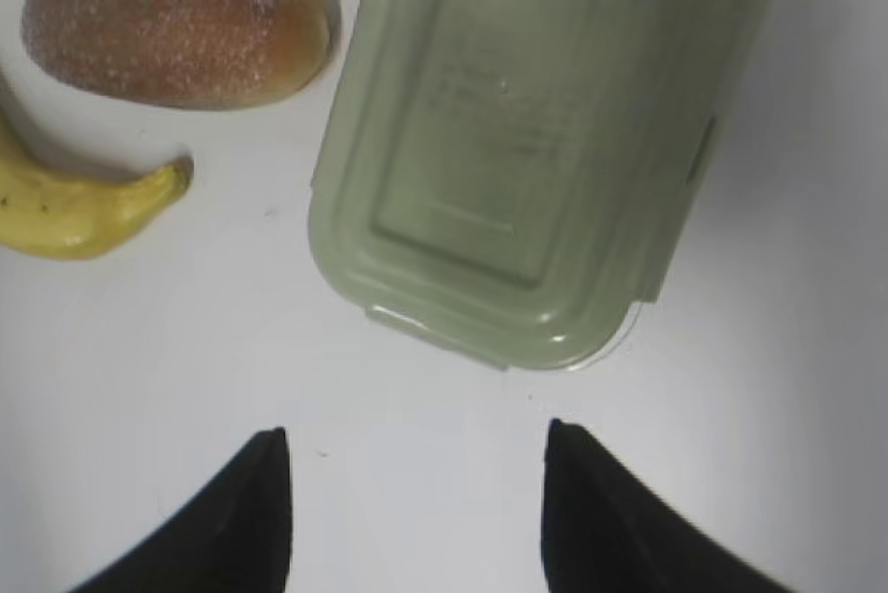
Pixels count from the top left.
1. Is it the banana or the bread that is farther from the gripper's fingertips?
banana
2. I need the box at x=534, y=177 at the banana. Do I move it left or right in the picture?
left
3. Seen from the camera, does the banana have to move closer or farther to get over to the box at x=534, y=177?
closer
4. Judging by the image, which way, down or up, should the bread go to reach the box at x=534, y=177?
down
